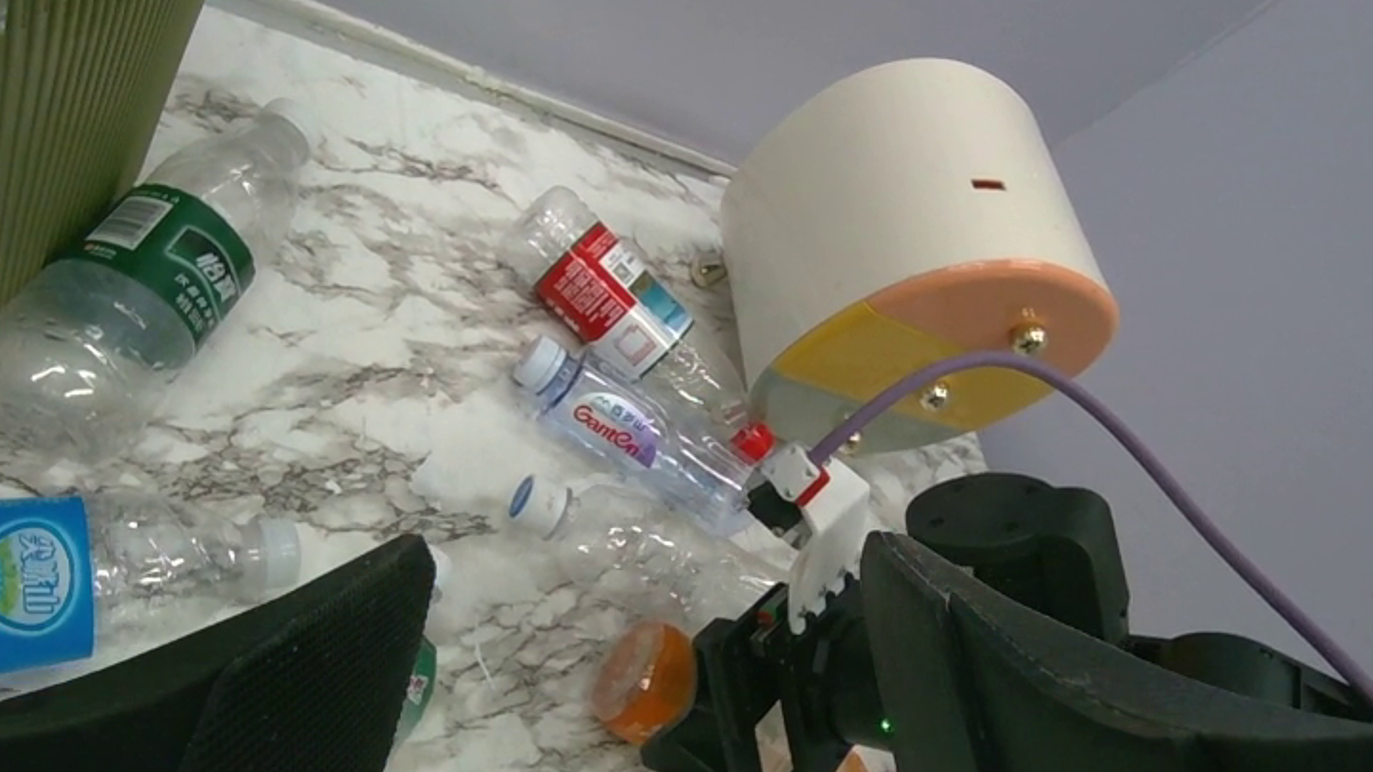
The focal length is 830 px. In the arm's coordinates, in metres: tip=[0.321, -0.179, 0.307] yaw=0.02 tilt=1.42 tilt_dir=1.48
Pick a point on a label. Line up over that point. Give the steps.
Label: pixel (18, 540)
Spot straight below the gripper: (266, 761)
Gap right in the image ~ -0.108 m
Gap up in the image ~ 0.057 m
Image right, in the arm's axes = (cos(yaw), sin(yaw)) = (cos(0.02), sin(0.02)) = (1.000, 0.020)
Image up, in the arm's axes = (-sin(yaw), cos(yaw)) = (-0.020, 1.000)
Move = gap right * image right + gap up * image up = -0.108 * (1.000, 0.020) + 0.057 * (-0.020, 1.000) = (-0.109, 0.055) m
New position = tip + move = (0.321, -0.179) + (-0.109, 0.055) = (0.212, -0.124) m
Length of the move = sqrt((-0.109)**2 + 0.055**2) = 0.122 m
Lined up to begin with (within 0.02 m)? 0.122 >= 0.02, so no
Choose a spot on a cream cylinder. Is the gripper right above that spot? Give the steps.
Cream cylinder: pixel (904, 244)
Spot straight below the gripper: (266, 761)
Gap right in the image ~ 0.237 m
Gap up in the image ~ 0.272 m
Image right, in the arm's axes = (cos(yaw), sin(yaw)) = (cos(0.02), sin(0.02)) = (1.000, 0.020)
Image up, in the arm's axes = (-sin(yaw), cos(yaw)) = (-0.020, 1.000)
Move = gap right * image right + gap up * image up = 0.237 * (1.000, 0.020) + 0.272 * (-0.020, 1.000) = (0.232, 0.277) m
New position = tip + move = (0.321, -0.179) + (0.232, 0.277) = (0.553, 0.098) m
Length of the move = sqrt(0.232**2 + 0.277**2) = 0.361 m
Lined up (within 0.02 m)? 0.361 >= 0.02, so no
